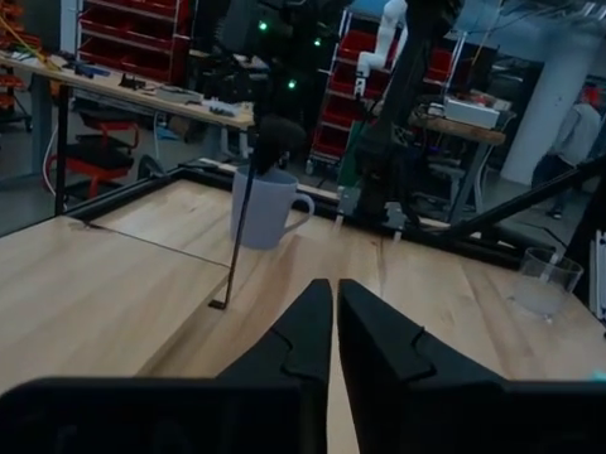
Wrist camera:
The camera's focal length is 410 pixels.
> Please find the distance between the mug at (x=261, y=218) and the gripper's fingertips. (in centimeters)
About 44 centimetres.
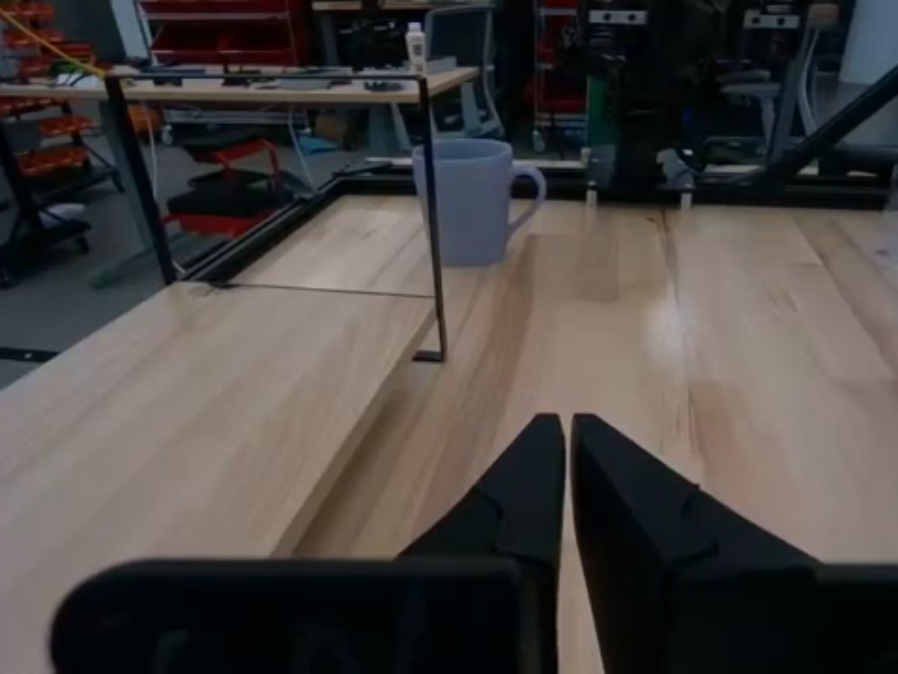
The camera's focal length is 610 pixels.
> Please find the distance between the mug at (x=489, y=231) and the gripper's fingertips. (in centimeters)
About 45 centimetres.
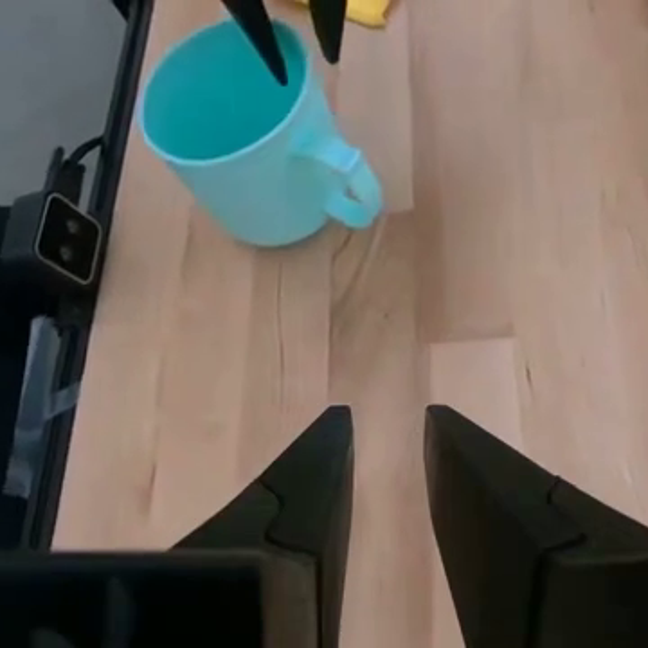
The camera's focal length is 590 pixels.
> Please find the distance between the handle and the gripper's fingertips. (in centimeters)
About 20 centimetres.
